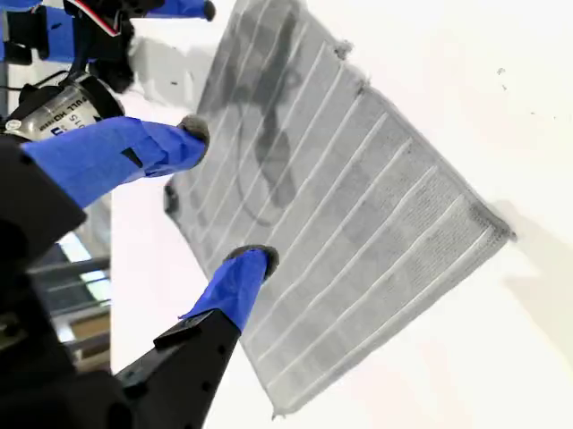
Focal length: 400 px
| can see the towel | 1 |
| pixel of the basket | Not found |
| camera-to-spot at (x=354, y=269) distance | 30.9 centimetres |
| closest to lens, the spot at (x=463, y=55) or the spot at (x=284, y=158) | The spot at (x=463, y=55) |
